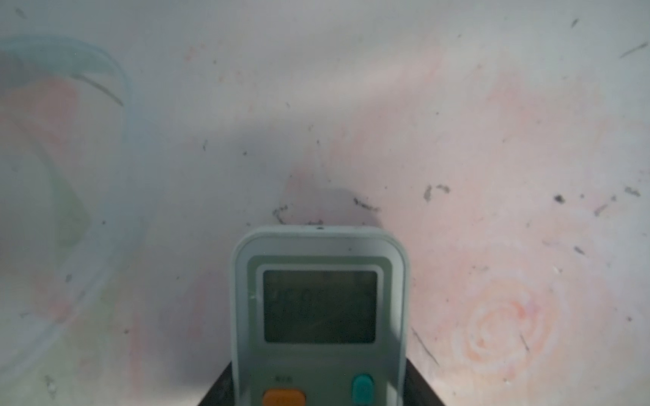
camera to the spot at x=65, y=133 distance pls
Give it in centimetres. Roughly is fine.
9 centimetres
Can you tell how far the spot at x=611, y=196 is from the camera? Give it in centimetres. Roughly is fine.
10 centimetres
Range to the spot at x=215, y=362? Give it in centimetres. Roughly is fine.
9 centimetres
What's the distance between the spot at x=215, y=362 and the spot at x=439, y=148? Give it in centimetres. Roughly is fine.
11 centimetres
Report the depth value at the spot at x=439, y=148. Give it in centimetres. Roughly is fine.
9 centimetres
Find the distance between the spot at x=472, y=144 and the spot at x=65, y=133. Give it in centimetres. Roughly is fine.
14 centimetres
